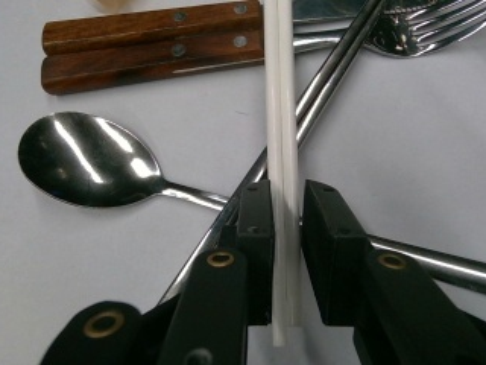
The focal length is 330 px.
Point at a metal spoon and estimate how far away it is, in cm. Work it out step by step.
Pixel: (87, 160)
Edge pixels: (115, 206), (133, 134)
Span in pixels = sqrt((133 - 115)**2 + (206 - 134)**2) = 74 px
Actual span ~ 2.9 cm
Depth = focal length * actual span / span in pixels = 330 * 2.9 / 74 = 12.9 cm
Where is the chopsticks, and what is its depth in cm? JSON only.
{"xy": [281, 114], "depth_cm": 11.5}
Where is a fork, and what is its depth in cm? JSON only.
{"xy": [447, 23], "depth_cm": 14.0}
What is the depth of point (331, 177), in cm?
12.4
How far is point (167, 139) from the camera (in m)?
0.135
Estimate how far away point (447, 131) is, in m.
0.127
